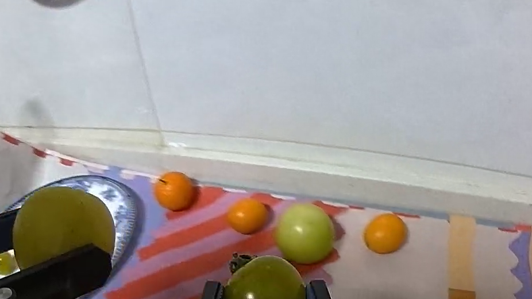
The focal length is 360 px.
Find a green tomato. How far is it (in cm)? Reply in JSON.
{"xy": [305, 232], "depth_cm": 27.8}
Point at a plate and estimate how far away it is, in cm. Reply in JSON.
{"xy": [116, 195], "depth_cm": 38.0}
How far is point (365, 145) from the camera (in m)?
0.310
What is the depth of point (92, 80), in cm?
37.0
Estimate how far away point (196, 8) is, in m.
0.277
